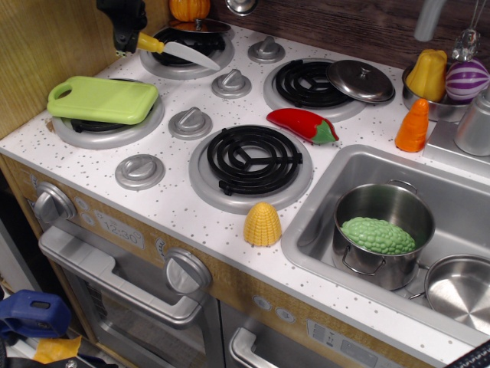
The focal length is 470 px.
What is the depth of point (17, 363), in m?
0.261
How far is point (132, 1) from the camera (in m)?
0.513
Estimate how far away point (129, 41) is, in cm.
55.8
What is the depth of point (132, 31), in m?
0.548
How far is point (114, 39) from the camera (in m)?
0.559
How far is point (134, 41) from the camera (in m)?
0.557
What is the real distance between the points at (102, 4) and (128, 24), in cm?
3.4
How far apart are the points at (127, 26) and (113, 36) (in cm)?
3.1
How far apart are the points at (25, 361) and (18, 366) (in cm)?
0.4
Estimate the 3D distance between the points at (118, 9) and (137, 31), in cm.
3.3
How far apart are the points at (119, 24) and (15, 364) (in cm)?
39.0
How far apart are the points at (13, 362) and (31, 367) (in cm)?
1.2
